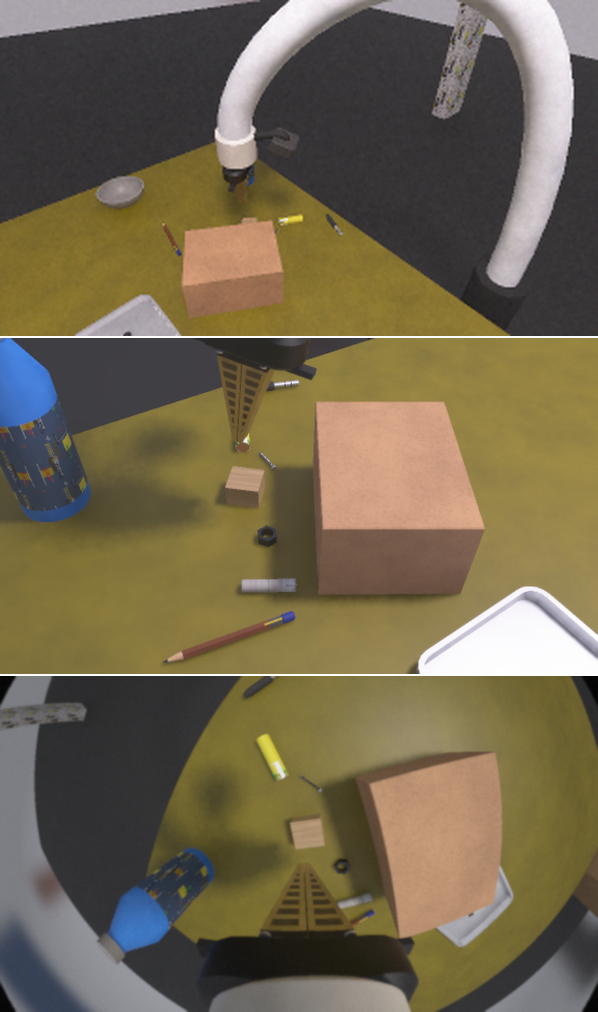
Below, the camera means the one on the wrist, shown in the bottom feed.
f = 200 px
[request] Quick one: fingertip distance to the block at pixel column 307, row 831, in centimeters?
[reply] 5.9 centimeters in a straight line.
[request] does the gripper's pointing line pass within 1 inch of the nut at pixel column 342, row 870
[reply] no
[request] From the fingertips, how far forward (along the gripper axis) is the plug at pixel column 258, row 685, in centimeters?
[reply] The plug at pixel column 258, row 685 is 7.2 centimeters ahead.
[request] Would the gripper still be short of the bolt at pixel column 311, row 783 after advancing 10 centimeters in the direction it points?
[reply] no
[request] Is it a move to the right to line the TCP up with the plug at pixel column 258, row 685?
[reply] no
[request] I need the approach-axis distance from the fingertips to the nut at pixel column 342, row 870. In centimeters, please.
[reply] 7.2 centimeters more.
